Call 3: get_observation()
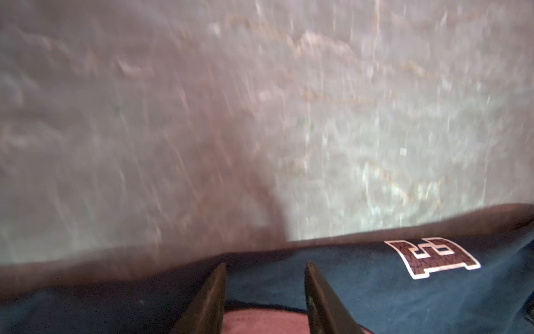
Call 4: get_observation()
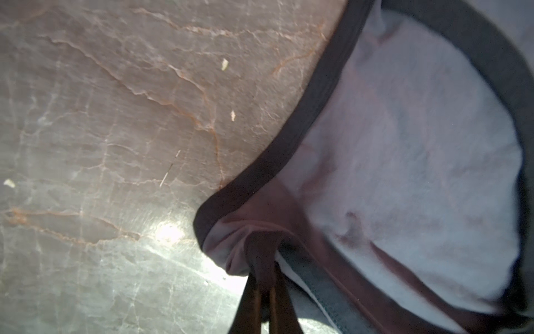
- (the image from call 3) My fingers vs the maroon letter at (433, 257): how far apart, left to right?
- Right by 11.8 centimetres
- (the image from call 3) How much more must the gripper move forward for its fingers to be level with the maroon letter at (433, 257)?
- Approx. 2.7 centimetres
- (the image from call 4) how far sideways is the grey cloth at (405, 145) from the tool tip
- Right by 9.5 centimetres
